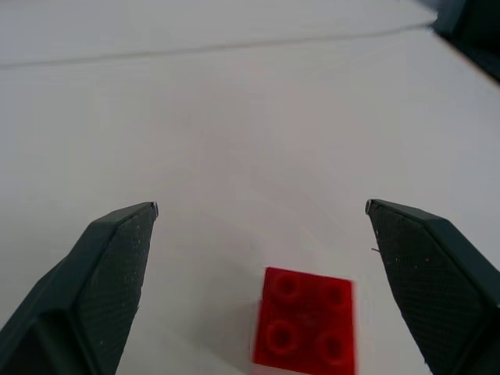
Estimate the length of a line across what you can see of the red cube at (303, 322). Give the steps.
Physical size ~ 3.1 cm
Endpoints: (258, 316), (353, 330)
Size in pixels = sqrt((353 - 258)**2 + (330 - 316)**2) = 96 px
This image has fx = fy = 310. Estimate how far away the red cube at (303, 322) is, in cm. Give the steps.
Depth = focal length * physical size / size in pixels = 310 * 3.1 / 96 = 10.0 cm
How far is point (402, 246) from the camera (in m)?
0.082
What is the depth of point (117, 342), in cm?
7.1
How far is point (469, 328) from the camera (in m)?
0.060
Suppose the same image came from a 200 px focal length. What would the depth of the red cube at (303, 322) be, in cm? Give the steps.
Depth = focal length * physical size / size in pixels = 200 * 3.1 / 96 = 6.5 cm
